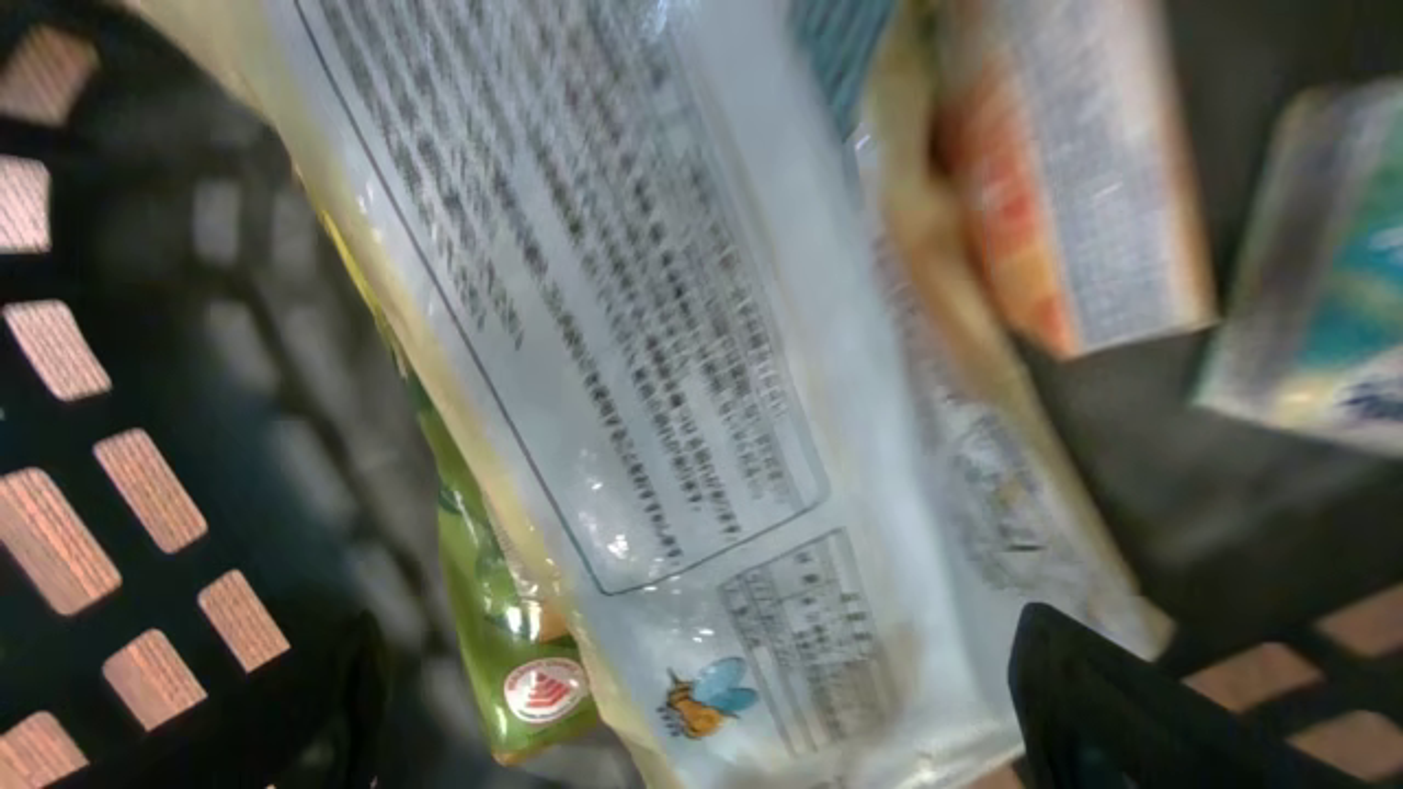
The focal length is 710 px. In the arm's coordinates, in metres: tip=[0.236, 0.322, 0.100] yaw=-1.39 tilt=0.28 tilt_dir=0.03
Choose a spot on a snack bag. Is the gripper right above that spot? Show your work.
Snack bag: pixel (1303, 373)
Spot straight below the gripper: (694, 616)
Offset right in the picture ≈ 0.129 m
Offset up in the picture ≈ 0.029 m
Picture right, in the arm's axes = (cos(yaw), sin(yaw)) = (cos(-1.39), sin(-1.39)) = (0.180, -0.984)
Picture up, in the arm's axes = (-sin(yaw), cos(yaw)) = (0.984, 0.180)
Move = offset right × picture right + offset up × picture up = 0.129 × (0.180, -0.984) + 0.029 × (0.984, 0.180) = (0.052, -0.122) m
New position = tip + move = (0.236, 0.322) + (0.052, -0.122) = (0.288, 0.200) m
Length of the move = √(0.052² + (-0.122)²) = 0.133 m
Lined up (within 0.02 m)? 0.133 ≥ 0.02, so no
